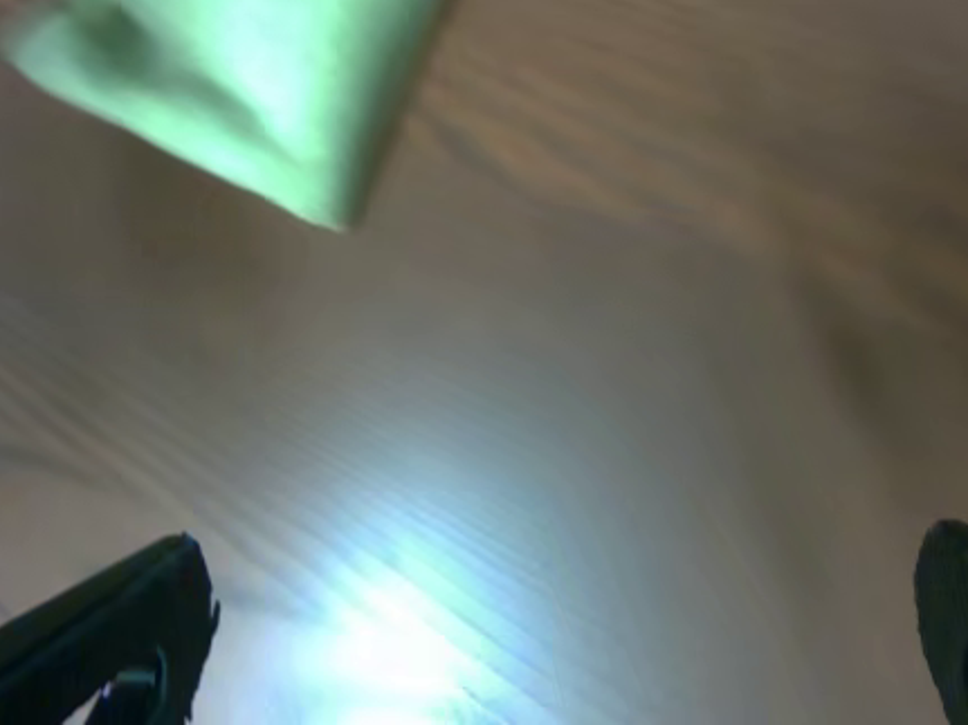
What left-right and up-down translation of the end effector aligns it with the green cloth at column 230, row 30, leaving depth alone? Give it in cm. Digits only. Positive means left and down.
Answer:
(12.8, -5.6)
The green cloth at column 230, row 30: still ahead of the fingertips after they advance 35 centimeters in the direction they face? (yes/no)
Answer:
no
